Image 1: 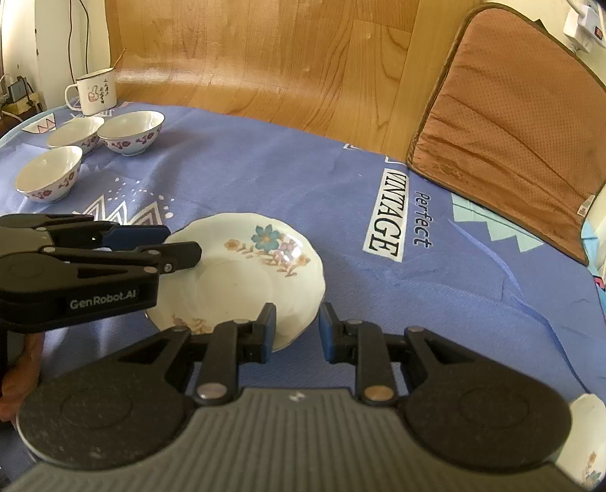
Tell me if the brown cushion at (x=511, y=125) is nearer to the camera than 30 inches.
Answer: yes
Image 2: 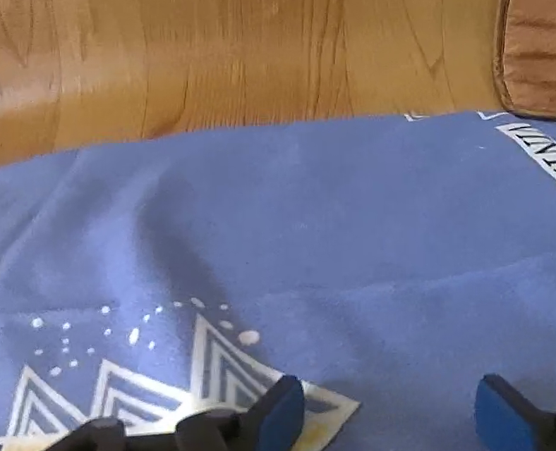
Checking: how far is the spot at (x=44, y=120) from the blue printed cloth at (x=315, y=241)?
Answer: 13.2 inches
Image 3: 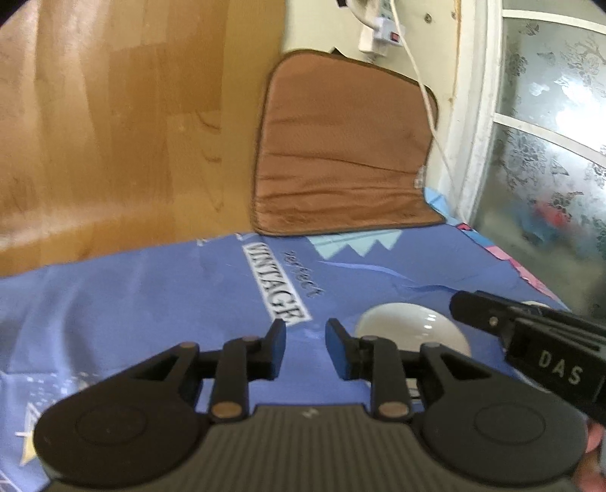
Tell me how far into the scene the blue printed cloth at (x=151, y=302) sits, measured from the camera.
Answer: 10.6 inches
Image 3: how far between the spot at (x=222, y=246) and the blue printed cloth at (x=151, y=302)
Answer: 5.6 inches
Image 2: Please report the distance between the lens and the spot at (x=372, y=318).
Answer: 7.5 inches
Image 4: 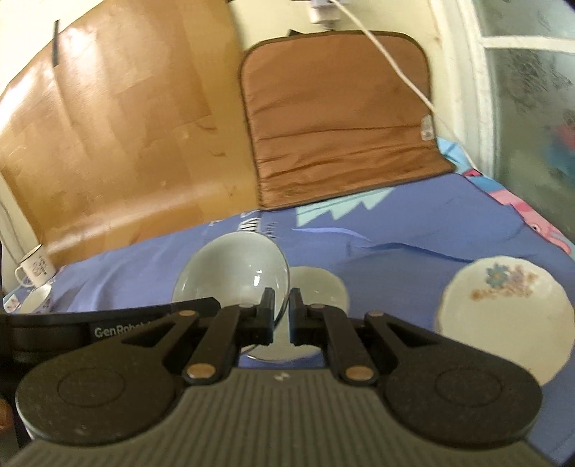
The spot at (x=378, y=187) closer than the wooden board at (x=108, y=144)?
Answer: yes
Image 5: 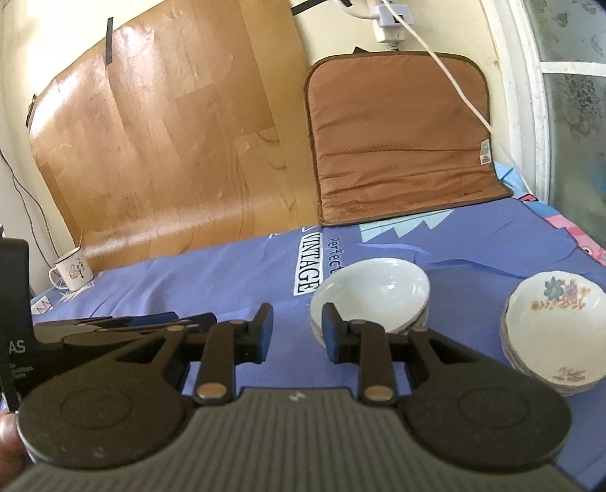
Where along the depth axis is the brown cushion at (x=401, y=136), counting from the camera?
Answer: 18.3 inches
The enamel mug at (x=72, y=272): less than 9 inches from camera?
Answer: no
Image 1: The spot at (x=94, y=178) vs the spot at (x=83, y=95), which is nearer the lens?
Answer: the spot at (x=94, y=178)
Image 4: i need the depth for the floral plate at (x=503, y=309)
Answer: 5.6 inches
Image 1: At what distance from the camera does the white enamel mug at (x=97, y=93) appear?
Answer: 15.6 inches
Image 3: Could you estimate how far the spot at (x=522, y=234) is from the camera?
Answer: 19.3 inches
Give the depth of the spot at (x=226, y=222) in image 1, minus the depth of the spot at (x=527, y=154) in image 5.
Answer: -9.5 inches
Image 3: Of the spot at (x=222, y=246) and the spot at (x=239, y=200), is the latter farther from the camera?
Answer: yes
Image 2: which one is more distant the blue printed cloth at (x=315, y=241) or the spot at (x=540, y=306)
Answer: the blue printed cloth at (x=315, y=241)
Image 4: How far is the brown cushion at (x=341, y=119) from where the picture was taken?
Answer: 17.8 inches
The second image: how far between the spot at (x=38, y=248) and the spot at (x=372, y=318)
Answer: 7.5 inches
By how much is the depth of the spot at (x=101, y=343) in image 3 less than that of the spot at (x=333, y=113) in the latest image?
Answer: 10.0 inches
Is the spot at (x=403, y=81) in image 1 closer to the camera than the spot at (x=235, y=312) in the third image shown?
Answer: no
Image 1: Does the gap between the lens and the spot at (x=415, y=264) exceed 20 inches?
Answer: no
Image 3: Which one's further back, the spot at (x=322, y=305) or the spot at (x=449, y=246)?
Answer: the spot at (x=449, y=246)
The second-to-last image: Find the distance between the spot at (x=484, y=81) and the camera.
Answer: 13.8 inches
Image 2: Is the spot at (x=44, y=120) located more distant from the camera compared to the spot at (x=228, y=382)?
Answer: yes
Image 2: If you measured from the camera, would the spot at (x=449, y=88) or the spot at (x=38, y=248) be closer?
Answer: the spot at (x=38, y=248)
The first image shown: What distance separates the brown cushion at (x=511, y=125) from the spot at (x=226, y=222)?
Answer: 16.4 inches
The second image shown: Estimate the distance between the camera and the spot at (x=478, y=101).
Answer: 16.8 inches
